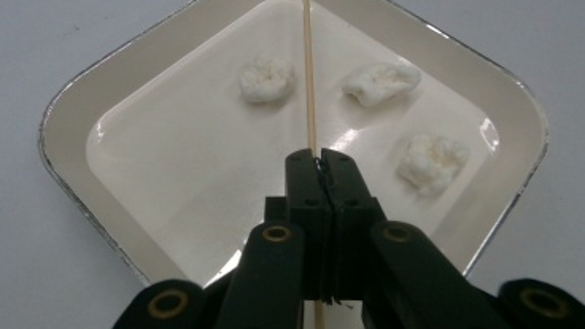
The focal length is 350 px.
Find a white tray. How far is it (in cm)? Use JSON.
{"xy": [166, 153], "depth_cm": 13.7}
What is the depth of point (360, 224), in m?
0.077
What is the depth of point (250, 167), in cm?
13.5
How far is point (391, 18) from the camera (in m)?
0.157
